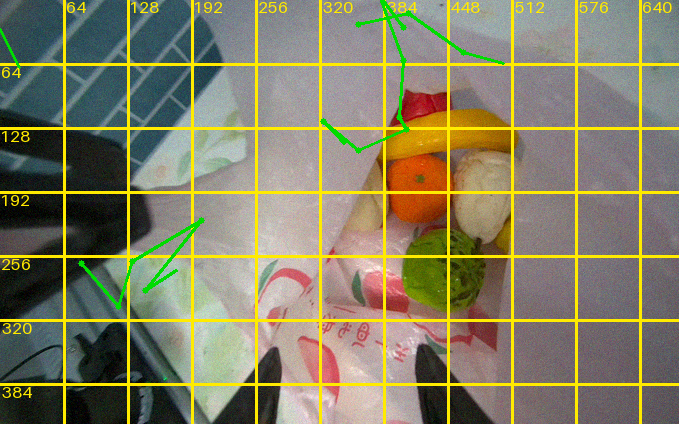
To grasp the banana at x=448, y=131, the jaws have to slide right.
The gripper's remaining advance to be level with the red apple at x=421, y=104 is 20.7 cm.
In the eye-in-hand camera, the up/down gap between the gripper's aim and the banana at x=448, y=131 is 5.9 cm up.
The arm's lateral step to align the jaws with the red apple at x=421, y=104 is 8.2 cm to the right.
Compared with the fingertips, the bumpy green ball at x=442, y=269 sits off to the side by 8.2 cm to the right.
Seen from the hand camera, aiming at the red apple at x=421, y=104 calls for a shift up.
